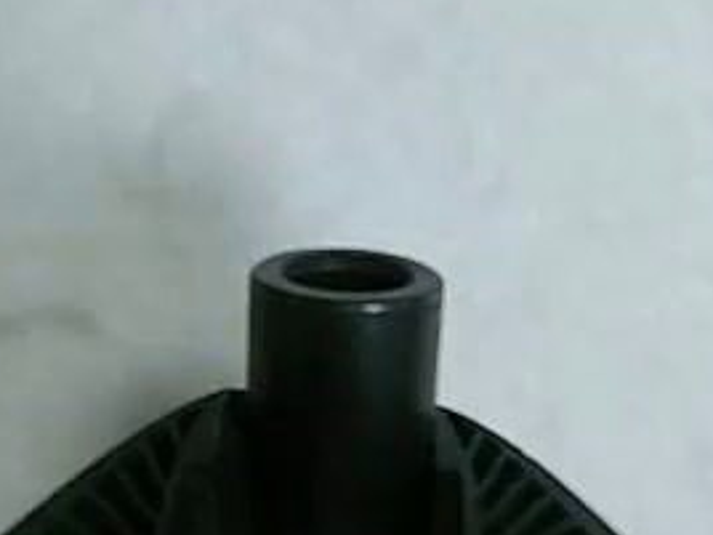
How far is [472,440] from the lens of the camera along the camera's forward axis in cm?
13.0

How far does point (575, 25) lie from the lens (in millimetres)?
154

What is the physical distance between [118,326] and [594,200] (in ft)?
0.20

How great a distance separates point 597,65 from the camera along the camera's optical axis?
0.504ft

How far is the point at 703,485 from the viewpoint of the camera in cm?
15.2

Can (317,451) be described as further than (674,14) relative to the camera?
No

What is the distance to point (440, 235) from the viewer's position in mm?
153

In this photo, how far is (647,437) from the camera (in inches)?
6.00

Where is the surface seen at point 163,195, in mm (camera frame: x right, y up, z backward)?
(-24, 9, -152)

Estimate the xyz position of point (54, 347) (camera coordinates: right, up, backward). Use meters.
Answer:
(-0.038, -0.010, -0.151)

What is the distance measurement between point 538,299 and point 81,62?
0.07 metres

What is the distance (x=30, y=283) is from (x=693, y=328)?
0.08 metres

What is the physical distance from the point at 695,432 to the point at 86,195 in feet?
0.27

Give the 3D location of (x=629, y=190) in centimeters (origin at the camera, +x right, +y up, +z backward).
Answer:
(3.5, 1.0, -15.3)

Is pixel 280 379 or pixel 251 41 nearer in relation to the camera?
pixel 280 379

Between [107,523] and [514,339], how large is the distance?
0.06m

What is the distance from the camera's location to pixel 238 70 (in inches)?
6.02

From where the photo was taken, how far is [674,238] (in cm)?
15.3

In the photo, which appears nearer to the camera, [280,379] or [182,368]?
[280,379]

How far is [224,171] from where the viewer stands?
0.15 metres

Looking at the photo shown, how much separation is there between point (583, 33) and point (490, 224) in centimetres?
2.7
